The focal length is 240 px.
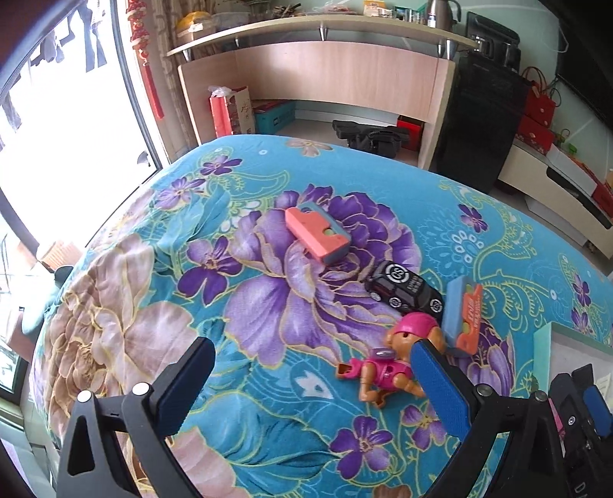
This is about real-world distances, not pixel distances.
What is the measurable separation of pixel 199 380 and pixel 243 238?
0.539 ft

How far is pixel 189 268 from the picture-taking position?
0.684 feet

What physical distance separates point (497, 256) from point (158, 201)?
442 mm

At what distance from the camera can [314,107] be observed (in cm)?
131.3

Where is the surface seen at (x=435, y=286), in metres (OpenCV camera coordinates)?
(0.117, 0.015, 0.200)

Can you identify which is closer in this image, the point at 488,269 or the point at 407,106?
the point at 488,269

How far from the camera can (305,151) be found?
329 millimetres

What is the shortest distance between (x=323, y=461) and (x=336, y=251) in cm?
17.2

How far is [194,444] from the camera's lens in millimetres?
125

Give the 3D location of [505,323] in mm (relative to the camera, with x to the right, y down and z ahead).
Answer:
(196, 53, 173)

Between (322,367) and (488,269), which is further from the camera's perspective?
(488,269)

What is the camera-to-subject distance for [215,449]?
0.410 feet

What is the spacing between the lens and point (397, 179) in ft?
0.939

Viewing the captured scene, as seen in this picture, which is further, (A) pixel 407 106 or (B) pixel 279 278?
(A) pixel 407 106

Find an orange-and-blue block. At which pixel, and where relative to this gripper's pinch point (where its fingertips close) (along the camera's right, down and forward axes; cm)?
(317, 233), offset (0.6, -6.8, 8.4)

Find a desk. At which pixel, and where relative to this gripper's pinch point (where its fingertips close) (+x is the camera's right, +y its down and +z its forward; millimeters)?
(325, 77), offset (81, -1097, 841)

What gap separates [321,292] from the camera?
20.0 centimetres

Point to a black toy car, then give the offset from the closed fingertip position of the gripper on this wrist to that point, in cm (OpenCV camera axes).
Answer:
(404, 291), offset (7.3, -1.8, 4.2)

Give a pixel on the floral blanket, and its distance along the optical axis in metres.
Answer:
(268, 440), 0.132 metres

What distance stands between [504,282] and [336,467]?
24.3 cm

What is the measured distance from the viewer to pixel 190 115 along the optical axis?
97.8 cm

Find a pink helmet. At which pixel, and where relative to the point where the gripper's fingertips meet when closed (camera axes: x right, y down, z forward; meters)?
(415,324), offset (0.072, 0.002, 0.017)
